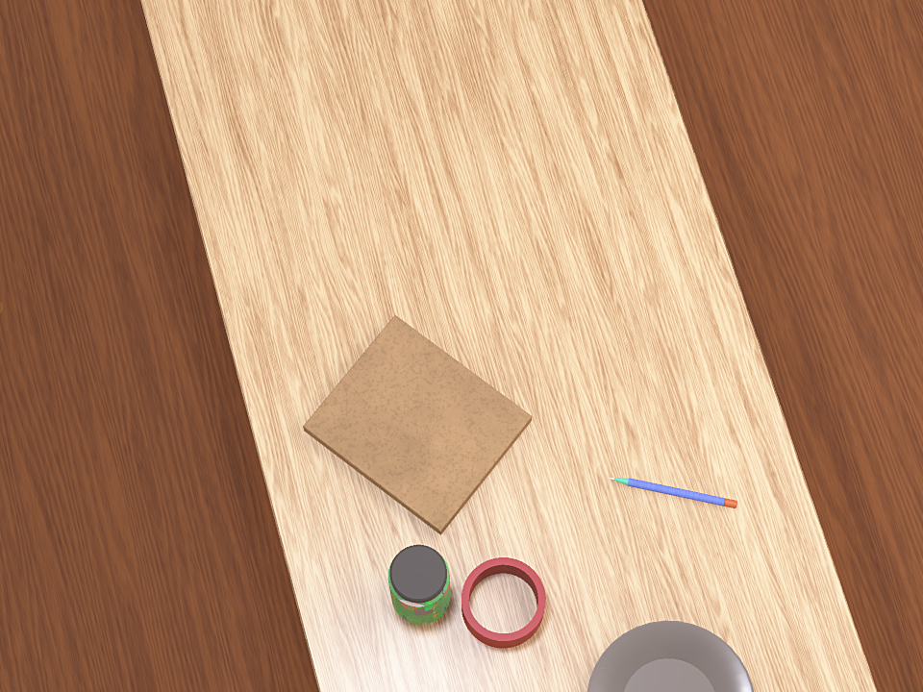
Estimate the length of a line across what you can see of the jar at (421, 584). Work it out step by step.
True size ~ 6.3 cm
Edges: (389, 584), (449, 584)
Apparent size = 449 - 389 = 60 px
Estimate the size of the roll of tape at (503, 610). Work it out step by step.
True size ~ 9.8 cm
Edges: (503, 557), (503, 647)
Apparent size = 647 - 557 = 90 px
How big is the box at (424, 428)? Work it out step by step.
True size ~ 19.9 cm
Edges: (349, 371), (487, 476)
Apparent size = sqrt((487 - 349)**2 + (476 - 371)**2) = 173 px
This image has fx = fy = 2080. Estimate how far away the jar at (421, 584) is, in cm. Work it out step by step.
Depth = focal length * true size / apparent size = 2080 * 6.3 / 60 = 218.4 cm
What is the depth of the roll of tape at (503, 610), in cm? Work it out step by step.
Depth = focal length * true size / apparent size = 2080 * 9.8 / 90 = 226.5 cm
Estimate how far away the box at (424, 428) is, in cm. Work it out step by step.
Depth = focal length * true size / apparent size = 2080 * 19.9 / 173 = 239.3 cm
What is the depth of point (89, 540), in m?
3.277
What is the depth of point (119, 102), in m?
3.503
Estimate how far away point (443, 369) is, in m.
2.375
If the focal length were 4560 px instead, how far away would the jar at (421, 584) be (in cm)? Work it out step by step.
Depth = focal length * true size / apparent size = 4560 * 6.3 / 60 = 478.8 cm
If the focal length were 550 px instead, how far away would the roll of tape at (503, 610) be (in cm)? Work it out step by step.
Depth = focal length * true size / apparent size = 550 * 9.8 / 90 = 59.9 cm
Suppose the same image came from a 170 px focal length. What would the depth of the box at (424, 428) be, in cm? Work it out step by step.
Depth = focal length * true size / apparent size = 170 * 19.9 / 173 = 19.6 cm
